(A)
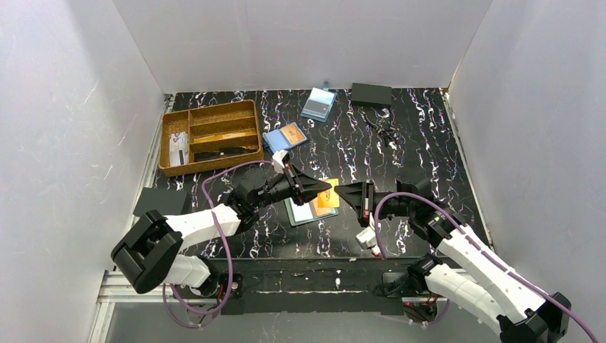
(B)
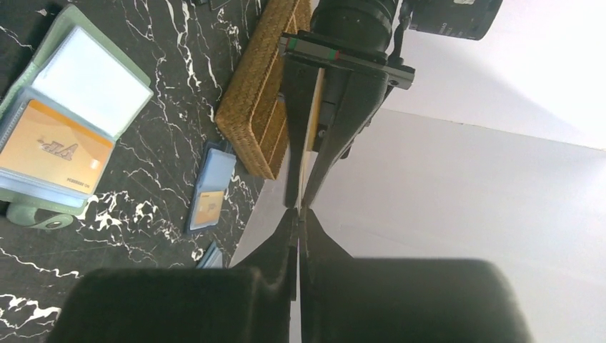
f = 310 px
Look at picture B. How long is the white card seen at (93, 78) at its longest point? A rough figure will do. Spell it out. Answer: nine centimetres
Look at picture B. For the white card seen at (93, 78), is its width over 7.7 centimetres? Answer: no
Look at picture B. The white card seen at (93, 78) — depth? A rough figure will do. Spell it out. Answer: twenty-seven centimetres
